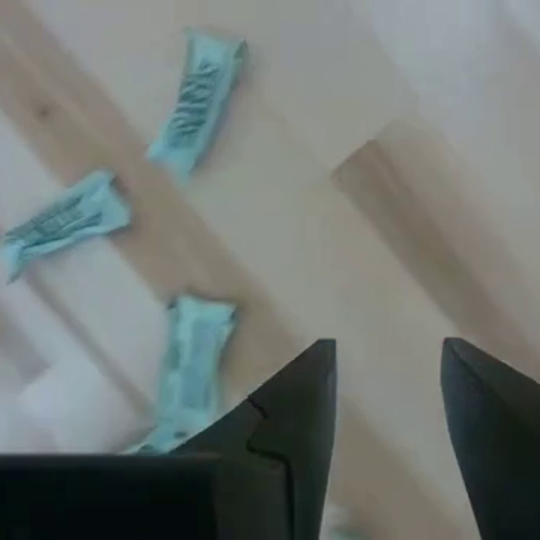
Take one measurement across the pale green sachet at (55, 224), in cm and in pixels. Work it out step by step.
True span: about 5.2 cm
Edge pixels: (0, 251), (117, 194)
Span in pixels = sqrt((117 - 0)^2 + (251 - 194)^2) = 130 px
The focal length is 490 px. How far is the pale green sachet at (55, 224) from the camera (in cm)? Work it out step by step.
Distance from the camera = focal length * true span / span in pixels = 490 * 5.2 / 130 = 19.6 cm
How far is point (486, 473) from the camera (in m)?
0.081
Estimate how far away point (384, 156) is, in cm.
18.8
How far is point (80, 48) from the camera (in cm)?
19.1
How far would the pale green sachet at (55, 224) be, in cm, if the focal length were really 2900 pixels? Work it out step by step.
Distance from the camera = focal length * true span / span in pixels = 2900 * 5.2 / 130 = 116.0 cm
